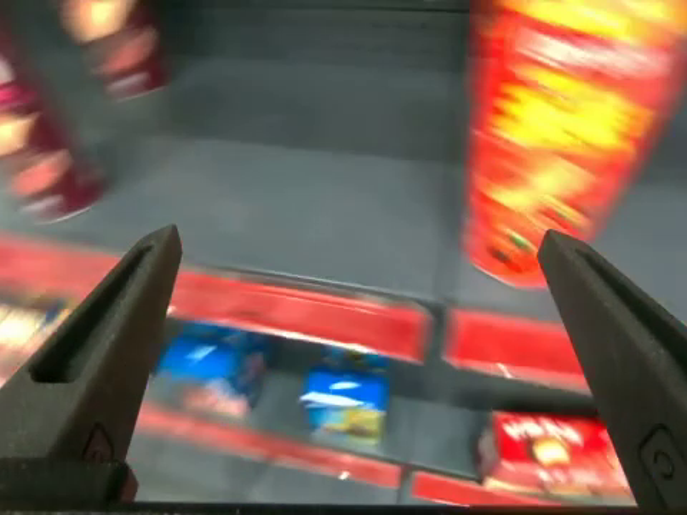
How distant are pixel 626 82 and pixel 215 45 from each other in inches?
17.58

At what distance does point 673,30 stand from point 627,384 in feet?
0.622

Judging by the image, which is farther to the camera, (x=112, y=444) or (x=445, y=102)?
(x=445, y=102)

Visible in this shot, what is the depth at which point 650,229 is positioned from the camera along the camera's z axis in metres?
0.358

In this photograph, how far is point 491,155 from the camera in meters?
0.282

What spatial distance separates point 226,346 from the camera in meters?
0.592

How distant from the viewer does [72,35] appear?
1.809 feet

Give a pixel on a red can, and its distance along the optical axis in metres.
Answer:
[577,129], 0.250 metres

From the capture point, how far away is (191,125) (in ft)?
1.484

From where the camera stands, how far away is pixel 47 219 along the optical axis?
386mm

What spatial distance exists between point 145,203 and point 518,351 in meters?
0.320

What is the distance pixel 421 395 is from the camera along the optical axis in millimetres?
681

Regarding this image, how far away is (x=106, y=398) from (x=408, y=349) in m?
0.278

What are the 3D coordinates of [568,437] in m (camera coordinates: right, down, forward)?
(0.260, 0.208, 0.546)

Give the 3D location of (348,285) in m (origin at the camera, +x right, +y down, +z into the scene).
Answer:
(0.003, 0.020, 0.342)

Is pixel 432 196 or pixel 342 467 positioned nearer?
pixel 432 196

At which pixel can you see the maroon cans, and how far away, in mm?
(17,116), 317 mm

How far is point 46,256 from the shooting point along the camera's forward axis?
375mm

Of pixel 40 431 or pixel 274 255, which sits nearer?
pixel 40 431
